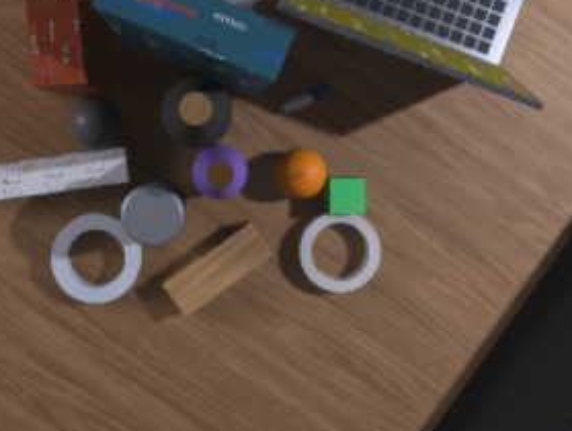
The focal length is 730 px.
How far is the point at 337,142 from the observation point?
38.18 inches

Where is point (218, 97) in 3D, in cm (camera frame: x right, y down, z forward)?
(-7.0, -12.1, 73.7)

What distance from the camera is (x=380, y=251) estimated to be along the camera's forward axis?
967mm

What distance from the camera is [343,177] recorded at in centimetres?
94.8

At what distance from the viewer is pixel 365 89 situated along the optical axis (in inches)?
38.04

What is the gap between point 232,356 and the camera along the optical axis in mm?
986

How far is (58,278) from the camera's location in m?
0.93

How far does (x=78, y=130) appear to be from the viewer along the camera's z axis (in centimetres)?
87.2

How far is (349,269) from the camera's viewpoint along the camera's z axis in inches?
38.99

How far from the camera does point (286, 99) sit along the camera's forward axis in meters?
0.94
